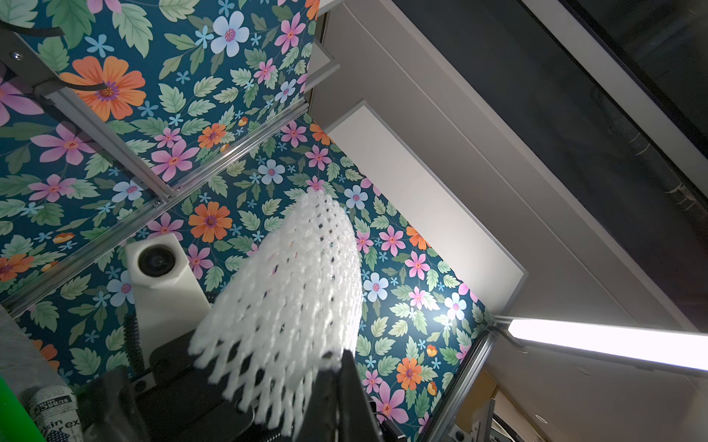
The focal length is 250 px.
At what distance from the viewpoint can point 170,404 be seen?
0.15m

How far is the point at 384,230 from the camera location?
0.89m

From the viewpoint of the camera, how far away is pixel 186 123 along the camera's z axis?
0.57 metres

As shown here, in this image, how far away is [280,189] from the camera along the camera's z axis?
827 mm

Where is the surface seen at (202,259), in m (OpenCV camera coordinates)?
(-0.408, 0.100, 0.723)

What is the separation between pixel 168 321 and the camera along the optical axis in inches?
6.77

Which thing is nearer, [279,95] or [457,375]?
[279,95]

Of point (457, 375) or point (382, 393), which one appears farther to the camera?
point (457, 375)

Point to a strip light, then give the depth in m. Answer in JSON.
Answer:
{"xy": [604, 341], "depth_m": 0.582}

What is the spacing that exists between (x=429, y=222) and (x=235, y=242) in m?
0.71

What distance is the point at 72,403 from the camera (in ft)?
1.58

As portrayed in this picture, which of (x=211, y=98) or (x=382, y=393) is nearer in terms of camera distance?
(x=211, y=98)

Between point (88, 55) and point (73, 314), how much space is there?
61.0 cm

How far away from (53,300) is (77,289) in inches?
2.04

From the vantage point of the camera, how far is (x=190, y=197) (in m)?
0.75

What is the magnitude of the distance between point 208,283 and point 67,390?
31.4 cm

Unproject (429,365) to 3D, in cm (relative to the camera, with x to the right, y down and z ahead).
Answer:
(29.6, 45.2, 83.3)

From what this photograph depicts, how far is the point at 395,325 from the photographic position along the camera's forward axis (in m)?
0.83
